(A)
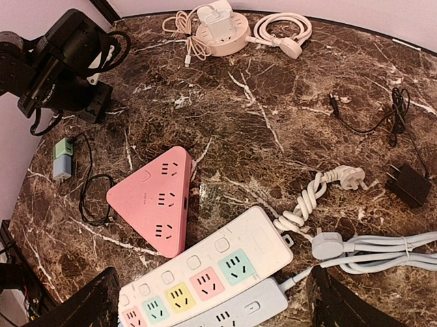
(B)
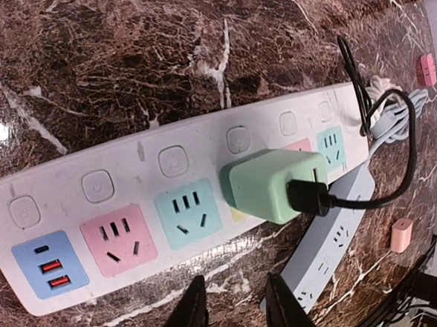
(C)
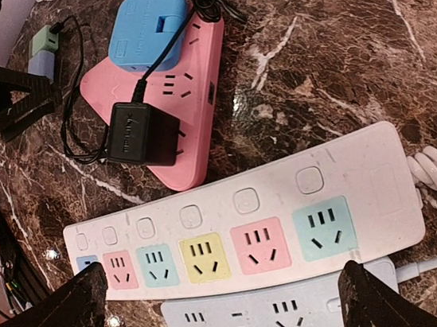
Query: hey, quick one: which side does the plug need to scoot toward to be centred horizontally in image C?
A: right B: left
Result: A
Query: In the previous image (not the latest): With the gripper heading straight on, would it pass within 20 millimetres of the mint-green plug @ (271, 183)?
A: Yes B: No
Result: B
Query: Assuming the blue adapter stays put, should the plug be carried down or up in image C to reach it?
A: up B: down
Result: A
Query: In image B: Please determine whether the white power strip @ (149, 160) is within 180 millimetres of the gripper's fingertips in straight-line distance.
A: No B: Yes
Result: B
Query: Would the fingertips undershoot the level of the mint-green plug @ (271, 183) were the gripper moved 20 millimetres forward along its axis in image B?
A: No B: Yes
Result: B
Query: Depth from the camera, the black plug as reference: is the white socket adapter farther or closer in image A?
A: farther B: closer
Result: A
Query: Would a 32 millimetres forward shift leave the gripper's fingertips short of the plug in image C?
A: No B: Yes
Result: B
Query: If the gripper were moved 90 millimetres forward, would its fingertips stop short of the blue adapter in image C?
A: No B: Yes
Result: B
